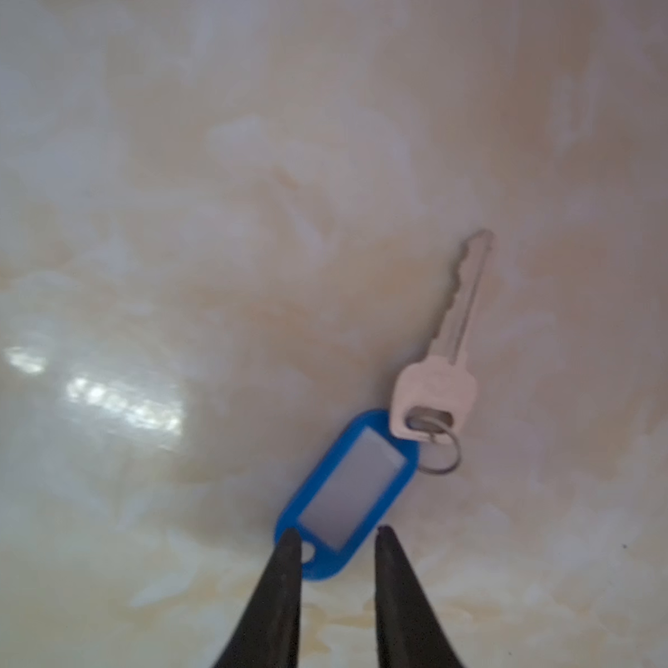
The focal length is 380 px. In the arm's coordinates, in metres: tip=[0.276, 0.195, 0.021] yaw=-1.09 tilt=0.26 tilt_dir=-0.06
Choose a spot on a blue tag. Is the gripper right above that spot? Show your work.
Blue tag: at (351, 489)
Where the gripper would land: (327, 518)
Gap right in the image ≈ 0.007 m
Gap up in the image ≈ 0.007 m
Image right, in the arm's axes = (cos(yaw), sin(yaw)) = (cos(-1.09), sin(-1.09)) = (0.462, -0.887)
Image up, in the arm's axes = (-sin(yaw), cos(yaw)) = (0.887, 0.462)
Move = gap right · image right + gap up · image up = 0.007 · (0.462, -0.887) + 0.007 · (0.887, 0.462) = (0.009, -0.003) m
Goal = tip + move = (0.276, 0.195) + (0.009, -0.003) = (0.285, 0.192) m
Distance to move = √(0.009² + (-0.003)²) = 0.009 m
Lined up (within 0.02 m)? 0.009 < 0.02, so yes
